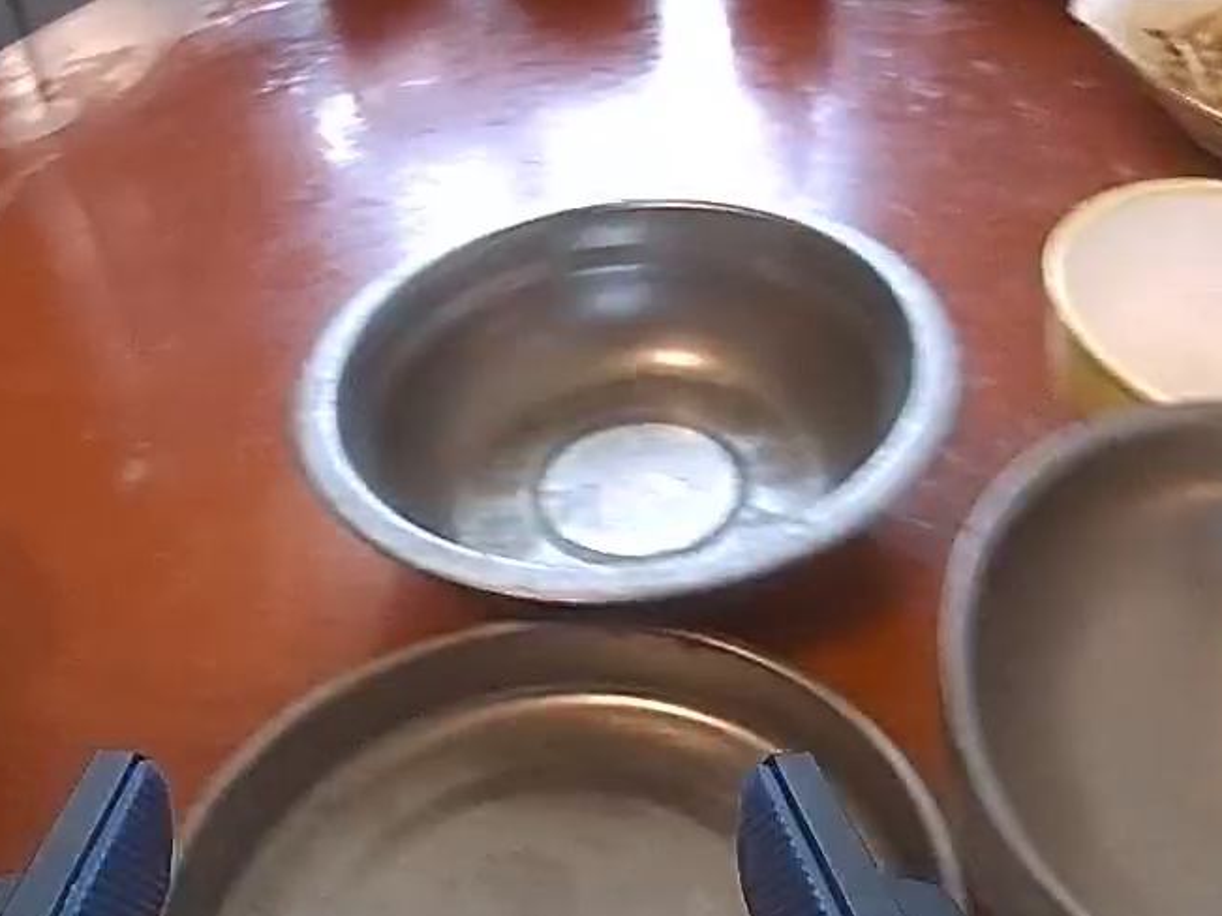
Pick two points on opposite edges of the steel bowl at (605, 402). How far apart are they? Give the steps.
Real size ≈ 14.4 cm
Edges: (297, 403), (956, 403)
Apparent size = 956 − 297 = 659 px
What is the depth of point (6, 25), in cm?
102.7
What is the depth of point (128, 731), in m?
0.254
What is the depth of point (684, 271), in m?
0.301
